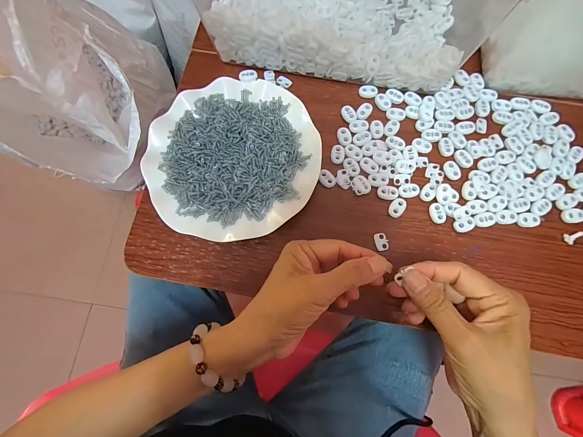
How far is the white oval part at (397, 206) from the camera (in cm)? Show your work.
Opposite edges: (397, 198), (397, 218)
Actual span ~ 2.2 cm
Span in pixels = 218 - 198 = 20 px
Focal length ~ 280 px
Depth = focal length * actual span / span in pixels = 280 * 2.2 / 20 = 30.8 cm
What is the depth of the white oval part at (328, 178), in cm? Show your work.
Opposite edges: (327, 169), (327, 188)
Actual span ~ 2.0 cm
Span in pixels = 188 - 169 = 19 px
Depth = focal length * actual span / span in pixels = 280 * 2.0 / 19 = 29.5 cm
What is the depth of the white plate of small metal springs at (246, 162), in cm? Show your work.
Opposite edges: (140, 161), (321, 161)
Actual span ~ 20.0 cm
Span in pixels = 321 - 140 = 181 px
Depth = focal length * actual span / span in pixels = 280 * 20.0 / 181 = 30.9 cm
